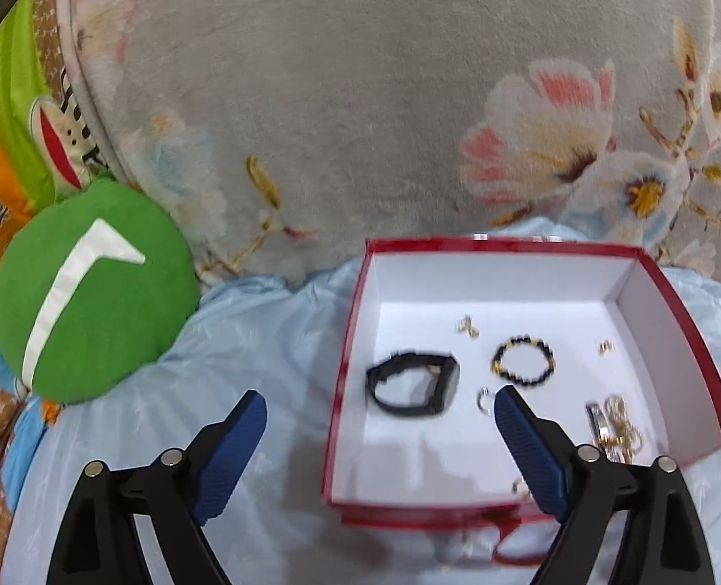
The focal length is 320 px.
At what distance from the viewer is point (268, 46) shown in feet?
0.714

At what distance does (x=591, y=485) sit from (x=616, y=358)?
302mm

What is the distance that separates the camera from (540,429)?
0.075m

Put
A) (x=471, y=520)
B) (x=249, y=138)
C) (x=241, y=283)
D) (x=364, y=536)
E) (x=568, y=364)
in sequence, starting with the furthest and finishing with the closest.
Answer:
(x=241, y=283) > (x=249, y=138) > (x=568, y=364) > (x=364, y=536) > (x=471, y=520)

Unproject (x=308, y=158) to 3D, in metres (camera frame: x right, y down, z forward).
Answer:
(-0.055, -0.140, 0.306)

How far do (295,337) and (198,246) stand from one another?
0.730 ft

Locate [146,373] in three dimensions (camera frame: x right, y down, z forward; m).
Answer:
(-0.281, 0.103, 0.332)

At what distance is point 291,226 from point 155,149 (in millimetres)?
213

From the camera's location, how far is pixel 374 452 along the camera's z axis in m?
0.236

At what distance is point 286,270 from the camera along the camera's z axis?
0.427 metres

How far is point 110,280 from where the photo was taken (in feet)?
1.030

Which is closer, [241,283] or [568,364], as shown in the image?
[568,364]

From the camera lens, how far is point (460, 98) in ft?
0.796

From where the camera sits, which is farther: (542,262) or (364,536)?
(542,262)

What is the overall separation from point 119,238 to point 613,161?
0.621 m

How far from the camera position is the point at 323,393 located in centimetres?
28.7

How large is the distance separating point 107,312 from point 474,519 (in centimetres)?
44.6

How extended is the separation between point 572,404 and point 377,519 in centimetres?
20.2

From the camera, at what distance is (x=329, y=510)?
0.665ft

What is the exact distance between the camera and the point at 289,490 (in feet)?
0.712

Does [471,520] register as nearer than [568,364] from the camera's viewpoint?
Yes

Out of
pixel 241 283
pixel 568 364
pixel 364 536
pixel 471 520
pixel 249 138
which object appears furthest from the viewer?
pixel 241 283

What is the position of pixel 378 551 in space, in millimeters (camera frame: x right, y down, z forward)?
(10, 187, 172)
